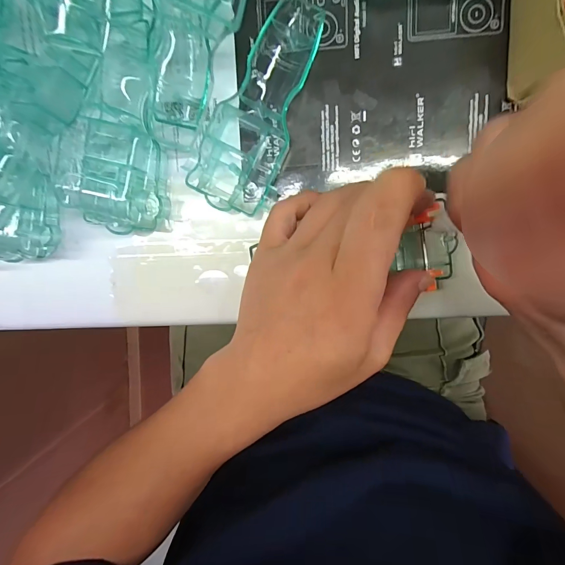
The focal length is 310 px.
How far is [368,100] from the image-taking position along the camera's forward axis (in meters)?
0.20

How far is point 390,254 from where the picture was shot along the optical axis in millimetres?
134

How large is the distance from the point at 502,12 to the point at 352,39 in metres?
0.09

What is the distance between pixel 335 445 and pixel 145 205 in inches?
8.86

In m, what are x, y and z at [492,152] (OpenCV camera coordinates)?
(0.083, -0.052, 0.124)

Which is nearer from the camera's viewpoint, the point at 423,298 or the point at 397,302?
the point at 397,302

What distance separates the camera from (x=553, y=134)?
10.7cm

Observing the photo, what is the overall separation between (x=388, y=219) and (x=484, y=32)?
157mm

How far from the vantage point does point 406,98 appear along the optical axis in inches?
7.72

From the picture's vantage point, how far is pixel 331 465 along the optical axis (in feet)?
0.78

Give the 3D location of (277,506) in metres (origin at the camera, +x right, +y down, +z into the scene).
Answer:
(-0.004, 0.148, 0.208)

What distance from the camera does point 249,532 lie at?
0.19m

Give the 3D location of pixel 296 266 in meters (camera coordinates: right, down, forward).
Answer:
(0.007, -0.008, 0.153)

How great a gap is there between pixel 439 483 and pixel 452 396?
0.361 feet

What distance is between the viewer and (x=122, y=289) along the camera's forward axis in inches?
8.83

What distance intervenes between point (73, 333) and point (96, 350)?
0.06 meters

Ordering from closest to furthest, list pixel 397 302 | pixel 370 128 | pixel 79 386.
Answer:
pixel 397 302
pixel 370 128
pixel 79 386

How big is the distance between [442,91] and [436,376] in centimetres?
25.3

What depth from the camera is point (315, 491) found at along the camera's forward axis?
8.71 inches

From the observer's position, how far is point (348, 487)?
0.749 feet

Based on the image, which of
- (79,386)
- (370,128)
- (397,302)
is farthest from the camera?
(79,386)

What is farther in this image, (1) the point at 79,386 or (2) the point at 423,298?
(1) the point at 79,386
